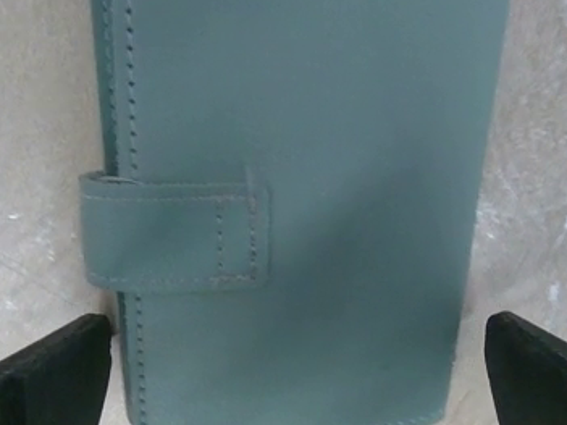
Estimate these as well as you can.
Which one's nearer, the spot at <272, 96> or the spot at <346, 385>?
Options: the spot at <346, 385> | the spot at <272, 96>
the spot at <272, 96>

Which one's nearer, the spot at <193, 293> or the spot at <33, 383>?
Options: the spot at <193, 293> | the spot at <33, 383>
the spot at <33, 383>

Quick one: depth of the spot at <550, 123>?
Options: 33 mm | 70 mm | 145 mm | 16 mm
145 mm

Check whether the distance from the camera to the spot at <335, 97> is below 69 mm.
Options: Yes | No
No

